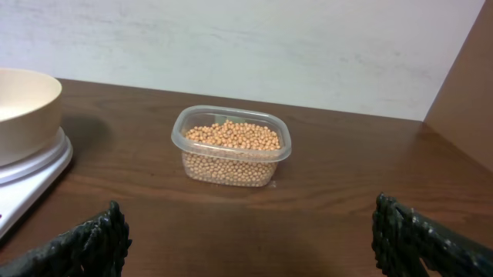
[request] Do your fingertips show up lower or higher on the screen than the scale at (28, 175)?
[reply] lower
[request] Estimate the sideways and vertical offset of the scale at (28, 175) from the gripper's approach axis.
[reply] 24.6 cm to the left and 8.5 cm down
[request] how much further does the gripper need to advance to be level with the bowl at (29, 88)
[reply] 25.7 cm
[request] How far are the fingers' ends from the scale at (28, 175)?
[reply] 30.7 cm
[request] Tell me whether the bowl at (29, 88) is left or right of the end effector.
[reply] left
